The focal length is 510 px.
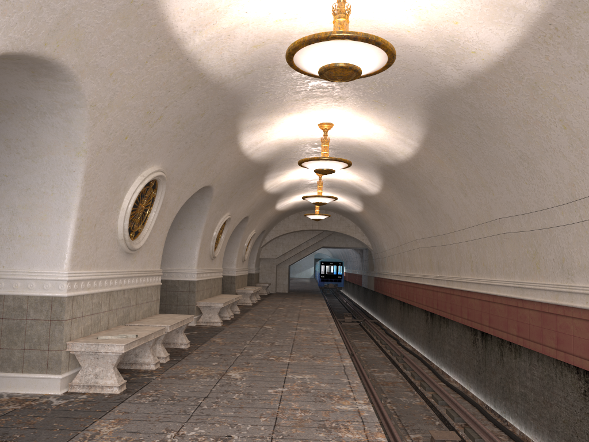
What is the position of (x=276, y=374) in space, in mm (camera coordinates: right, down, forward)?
(-219, 1912, 6363)

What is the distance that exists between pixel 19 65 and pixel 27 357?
290 cm

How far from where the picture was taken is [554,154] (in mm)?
5671

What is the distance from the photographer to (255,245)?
23030mm

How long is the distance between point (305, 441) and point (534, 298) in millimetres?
4412

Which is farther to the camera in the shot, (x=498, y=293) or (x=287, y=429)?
(x=498, y=293)

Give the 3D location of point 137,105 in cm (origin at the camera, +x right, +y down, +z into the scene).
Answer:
(-165, -122, 537)

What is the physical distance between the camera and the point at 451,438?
21.8ft

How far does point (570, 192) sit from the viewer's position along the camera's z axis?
18.7 ft

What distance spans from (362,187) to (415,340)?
190 inches

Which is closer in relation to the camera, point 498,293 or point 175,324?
point 175,324

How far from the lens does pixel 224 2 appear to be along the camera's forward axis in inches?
186

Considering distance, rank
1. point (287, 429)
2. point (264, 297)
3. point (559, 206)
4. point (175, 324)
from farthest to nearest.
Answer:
point (264, 297)
point (175, 324)
point (559, 206)
point (287, 429)

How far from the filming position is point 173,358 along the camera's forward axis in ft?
23.7

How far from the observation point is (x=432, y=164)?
931 centimetres

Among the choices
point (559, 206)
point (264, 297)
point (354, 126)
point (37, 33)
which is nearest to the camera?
point (37, 33)

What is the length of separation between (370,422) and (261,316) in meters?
9.26

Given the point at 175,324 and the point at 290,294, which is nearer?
the point at 175,324

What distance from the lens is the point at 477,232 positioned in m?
9.05

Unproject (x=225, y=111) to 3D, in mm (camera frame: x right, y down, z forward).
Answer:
(-994, -1563, 7312)

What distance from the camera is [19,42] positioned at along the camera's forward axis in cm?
344

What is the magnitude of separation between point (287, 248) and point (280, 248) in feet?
1.10

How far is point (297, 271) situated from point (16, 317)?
56429 mm
